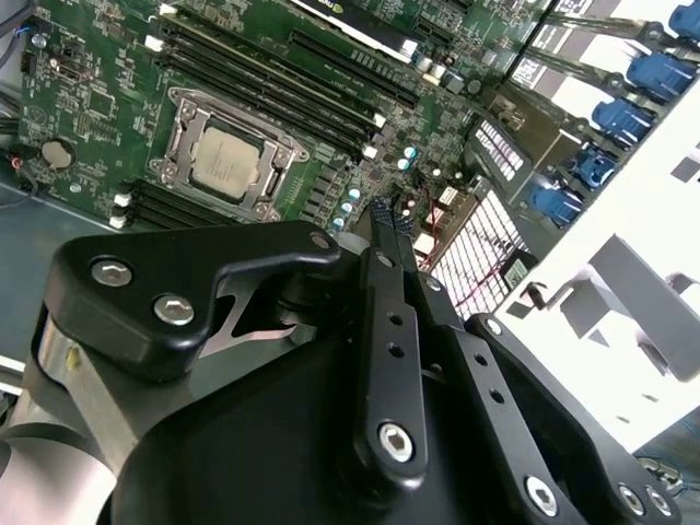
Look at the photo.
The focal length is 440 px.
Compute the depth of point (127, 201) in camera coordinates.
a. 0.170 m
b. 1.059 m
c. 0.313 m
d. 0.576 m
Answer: c
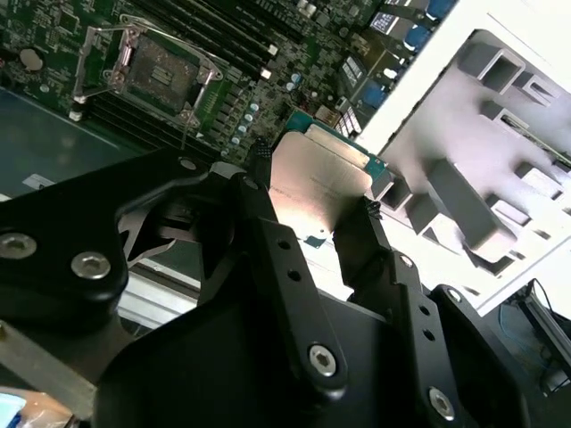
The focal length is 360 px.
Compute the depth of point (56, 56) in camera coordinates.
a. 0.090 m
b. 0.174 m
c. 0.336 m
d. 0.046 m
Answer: c
